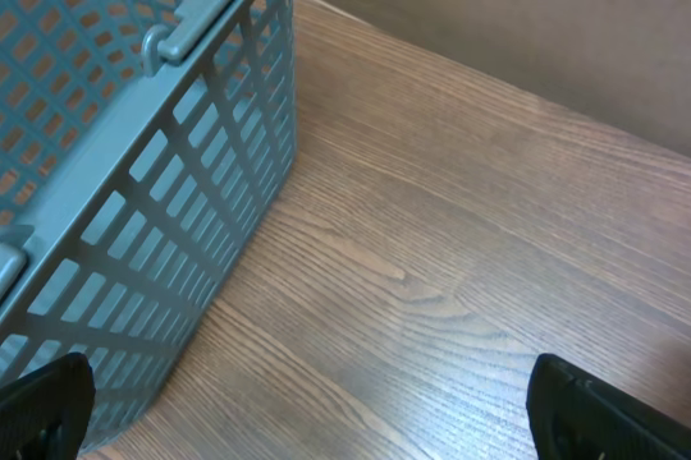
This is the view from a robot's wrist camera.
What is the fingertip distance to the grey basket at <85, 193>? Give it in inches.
4.3
